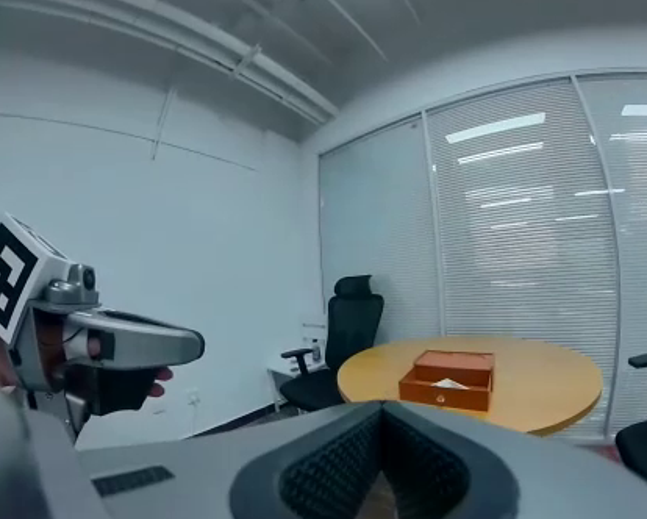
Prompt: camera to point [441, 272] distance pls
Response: about 1.43 m

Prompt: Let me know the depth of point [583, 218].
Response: about 0.83 m

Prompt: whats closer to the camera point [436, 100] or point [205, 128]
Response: point [436, 100]

